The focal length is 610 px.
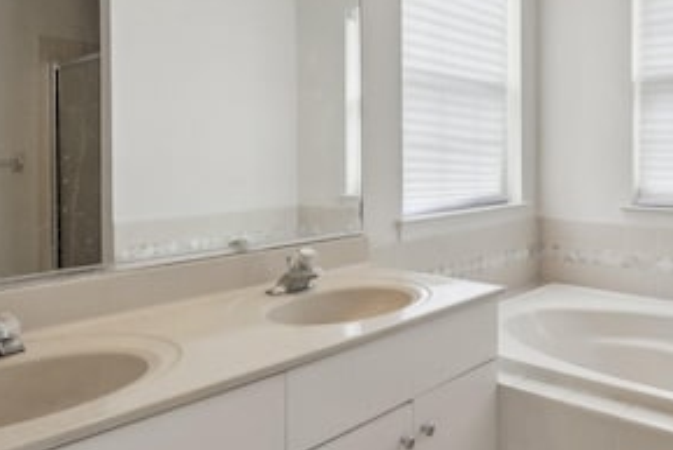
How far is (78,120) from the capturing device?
58.3 inches

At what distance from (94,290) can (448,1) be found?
1.70 meters

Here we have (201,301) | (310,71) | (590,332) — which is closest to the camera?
(201,301)

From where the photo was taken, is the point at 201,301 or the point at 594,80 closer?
the point at 201,301

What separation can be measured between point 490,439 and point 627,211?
136 cm

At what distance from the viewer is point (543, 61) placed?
2.84 meters

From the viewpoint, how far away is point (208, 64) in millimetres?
1730

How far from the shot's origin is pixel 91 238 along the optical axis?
1539mm

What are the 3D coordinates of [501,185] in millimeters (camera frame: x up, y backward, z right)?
(191, -2779, 787)

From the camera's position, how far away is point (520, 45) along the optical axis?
2.71 meters

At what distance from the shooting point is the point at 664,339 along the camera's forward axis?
2341mm

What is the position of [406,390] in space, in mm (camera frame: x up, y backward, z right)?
(-391, -1506, 180)

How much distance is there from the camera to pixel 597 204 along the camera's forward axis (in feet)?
8.92

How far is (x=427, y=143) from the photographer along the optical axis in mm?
2358

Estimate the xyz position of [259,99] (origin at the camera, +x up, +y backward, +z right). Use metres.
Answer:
(0.39, -1.88, -0.22)

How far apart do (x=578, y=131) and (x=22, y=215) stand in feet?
7.47

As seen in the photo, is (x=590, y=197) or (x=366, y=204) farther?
(x=590, y=197)

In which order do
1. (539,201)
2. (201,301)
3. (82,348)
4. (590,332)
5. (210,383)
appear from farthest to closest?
(539,201), (590,332), (201,301), (82,348), (210,383)

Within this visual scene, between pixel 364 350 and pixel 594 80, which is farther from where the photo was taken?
pixel 594 80

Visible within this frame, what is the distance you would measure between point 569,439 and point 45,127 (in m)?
1.54

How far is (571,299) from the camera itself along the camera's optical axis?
2609mm

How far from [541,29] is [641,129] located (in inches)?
27.7

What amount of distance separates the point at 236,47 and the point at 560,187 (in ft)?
5.77
